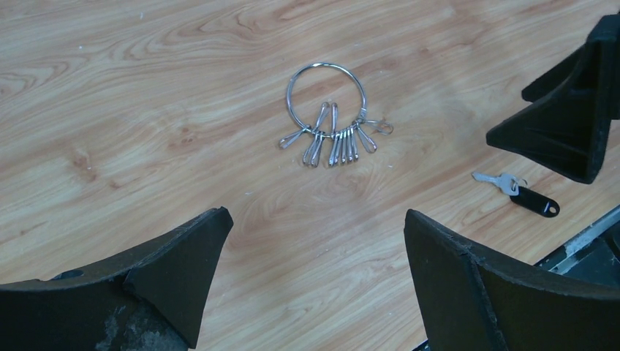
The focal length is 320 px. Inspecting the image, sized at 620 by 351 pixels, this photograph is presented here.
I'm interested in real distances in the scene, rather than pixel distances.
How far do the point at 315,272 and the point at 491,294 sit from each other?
0.225m

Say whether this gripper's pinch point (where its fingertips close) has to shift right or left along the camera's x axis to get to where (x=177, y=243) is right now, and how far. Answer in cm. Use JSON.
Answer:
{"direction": "left", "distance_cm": 4.2}

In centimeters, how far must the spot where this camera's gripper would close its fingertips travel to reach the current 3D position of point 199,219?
5.1

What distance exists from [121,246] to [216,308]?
0.097m

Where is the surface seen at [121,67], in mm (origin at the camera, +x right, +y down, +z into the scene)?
(-186, -107, 300)

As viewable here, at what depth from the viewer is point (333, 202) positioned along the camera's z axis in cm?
30.6

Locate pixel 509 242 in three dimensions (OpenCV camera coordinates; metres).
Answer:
(0.202, 0.067, 0.328)

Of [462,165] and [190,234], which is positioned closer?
[190,234]

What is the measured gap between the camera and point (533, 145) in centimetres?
23.2

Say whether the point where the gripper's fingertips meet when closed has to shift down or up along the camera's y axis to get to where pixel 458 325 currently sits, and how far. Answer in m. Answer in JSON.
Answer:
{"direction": "down", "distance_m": 0.026}

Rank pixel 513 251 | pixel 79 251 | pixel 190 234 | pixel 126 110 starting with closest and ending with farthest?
pixel 190 234
pixel 79 251
pixel 126 110
pixel 513 251

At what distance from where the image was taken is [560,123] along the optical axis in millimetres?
206

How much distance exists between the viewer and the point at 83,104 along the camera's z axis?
0.287m

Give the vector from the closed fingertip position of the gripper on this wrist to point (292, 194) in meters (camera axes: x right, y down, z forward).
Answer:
(-0.021, -0.002, 0.151)

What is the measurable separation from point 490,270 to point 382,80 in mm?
296

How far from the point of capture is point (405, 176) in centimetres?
32.4

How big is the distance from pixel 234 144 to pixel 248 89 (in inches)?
2.32

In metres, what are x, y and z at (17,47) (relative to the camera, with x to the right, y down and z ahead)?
(-0.275, -0.121, 0.288)

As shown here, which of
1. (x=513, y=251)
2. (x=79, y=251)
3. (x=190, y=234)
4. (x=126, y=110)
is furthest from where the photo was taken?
(x=513, y=251)

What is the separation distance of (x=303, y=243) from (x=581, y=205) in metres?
0.319

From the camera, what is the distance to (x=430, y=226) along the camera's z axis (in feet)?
0.390

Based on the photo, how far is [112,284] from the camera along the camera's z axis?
6.8 centimetres

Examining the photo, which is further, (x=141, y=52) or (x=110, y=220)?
(x=141, y=52)

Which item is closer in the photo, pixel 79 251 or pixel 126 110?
pixel 79 251

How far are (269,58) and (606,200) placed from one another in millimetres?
412

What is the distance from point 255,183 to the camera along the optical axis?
297 millimetres

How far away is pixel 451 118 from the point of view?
1.140 ft
